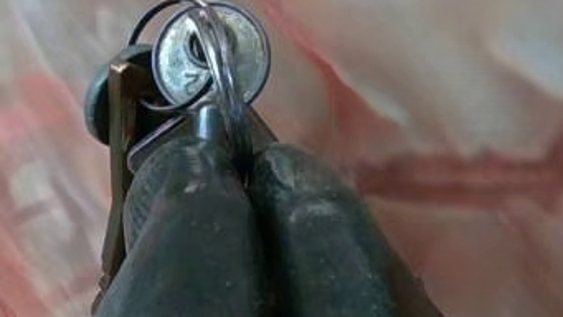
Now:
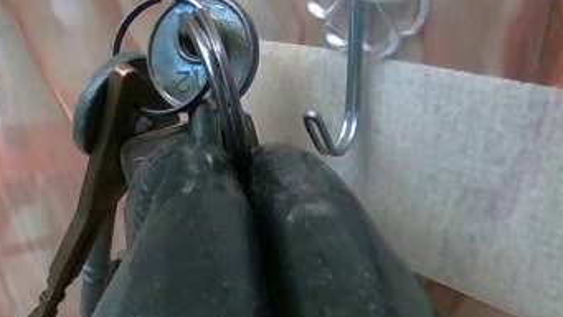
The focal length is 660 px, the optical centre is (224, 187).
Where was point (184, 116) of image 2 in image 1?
moved
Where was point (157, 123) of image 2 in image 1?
moved
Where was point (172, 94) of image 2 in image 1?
moved
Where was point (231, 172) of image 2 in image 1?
on the gripper
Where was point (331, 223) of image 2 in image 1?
on the gripper
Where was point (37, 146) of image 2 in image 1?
out of view
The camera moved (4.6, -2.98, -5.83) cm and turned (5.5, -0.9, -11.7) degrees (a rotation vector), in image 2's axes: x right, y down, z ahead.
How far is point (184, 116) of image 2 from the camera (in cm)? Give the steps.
Match in image 1: it moved, so can't triangulate
Depth ≈ 11.7 cm
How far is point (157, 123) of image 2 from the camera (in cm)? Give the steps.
Match in image 1: it moved, so can't triangulate
Depth ≈ 11.8 cm
